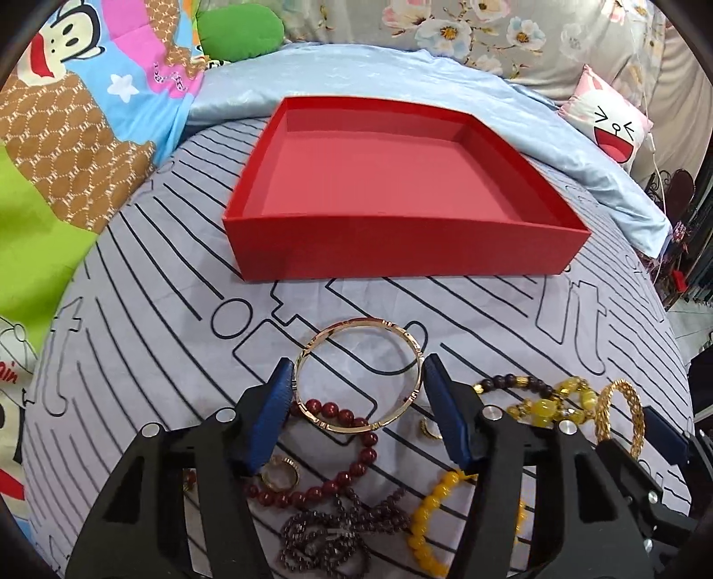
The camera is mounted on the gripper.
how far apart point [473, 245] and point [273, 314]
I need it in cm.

12.0 cm

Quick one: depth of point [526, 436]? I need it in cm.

6.4 cm

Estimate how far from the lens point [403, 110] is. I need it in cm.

28.7 cm

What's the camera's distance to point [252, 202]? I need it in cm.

16.9 cm

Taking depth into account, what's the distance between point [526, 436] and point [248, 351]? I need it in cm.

13.0 cm

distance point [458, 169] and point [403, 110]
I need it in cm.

10.9 cm

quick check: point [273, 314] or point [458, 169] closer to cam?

point [273, 314]

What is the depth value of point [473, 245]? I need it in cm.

14.7 cm

